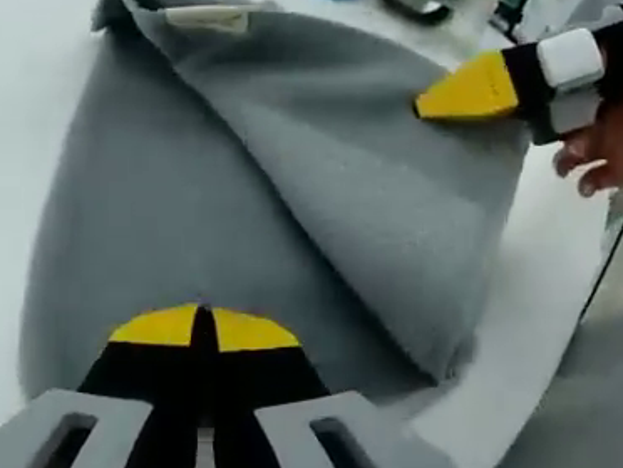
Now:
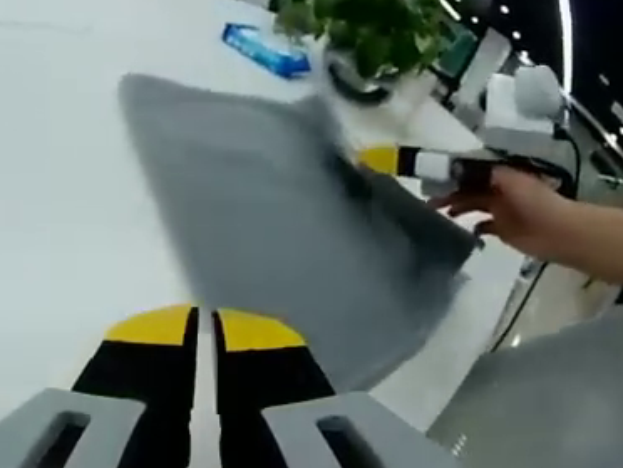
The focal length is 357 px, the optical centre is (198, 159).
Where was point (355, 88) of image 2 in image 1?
[412, 8]
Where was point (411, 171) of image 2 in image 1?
moved
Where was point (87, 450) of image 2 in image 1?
on the gripper
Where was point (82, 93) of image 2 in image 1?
[79, 20]
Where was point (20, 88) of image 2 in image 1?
[8, 25]
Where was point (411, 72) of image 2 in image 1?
out of view
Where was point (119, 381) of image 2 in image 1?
on the gripper
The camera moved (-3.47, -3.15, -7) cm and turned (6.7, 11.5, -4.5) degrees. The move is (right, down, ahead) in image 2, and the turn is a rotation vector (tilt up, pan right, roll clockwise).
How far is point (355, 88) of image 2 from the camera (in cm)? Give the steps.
Same point in image 1: (412, 8)
Lens distortion: too large to triangulate
Estimated depth ≈ 68.4 cm
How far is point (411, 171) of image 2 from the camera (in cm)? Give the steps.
Same point in image 1: it moved, so can't triangulate
Estimated depth ≈ 26.1 cm
